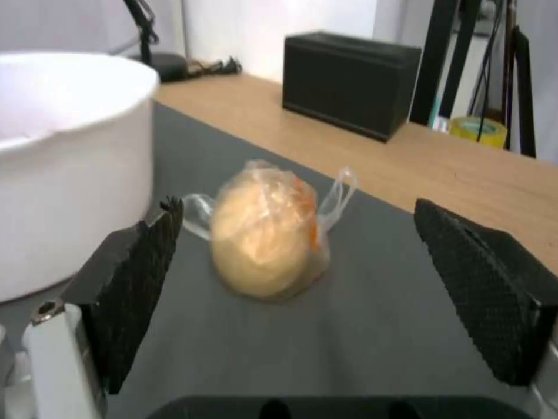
3D dist pixel (348, 17) to the small bag seen at (266, 229) (cm):
49.6
camera range gap pixel (410, 272) over pixel (257, 383) (cm):
7.1
depth to the small bag seen at (266, 229) (cm):
19.3
